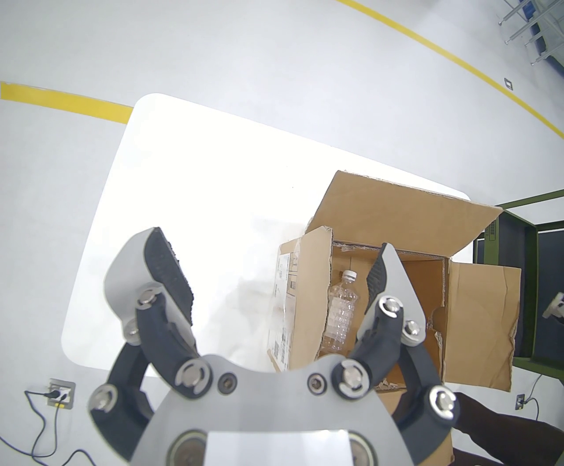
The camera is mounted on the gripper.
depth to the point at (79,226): 91.0 centimeters
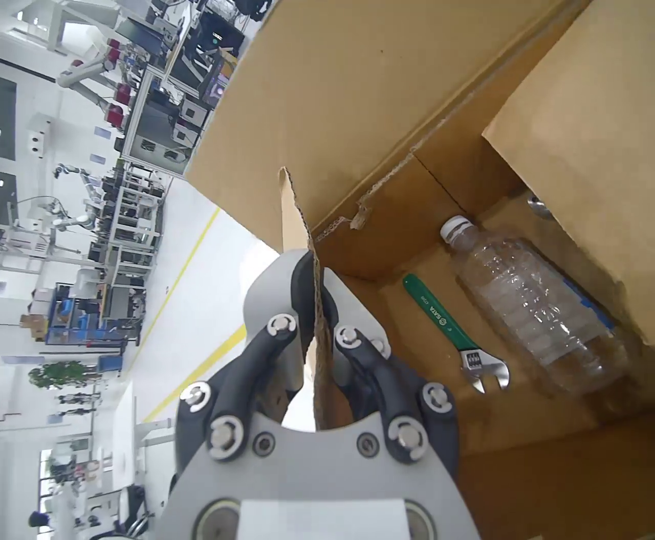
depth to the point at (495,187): 23.8 centimeters
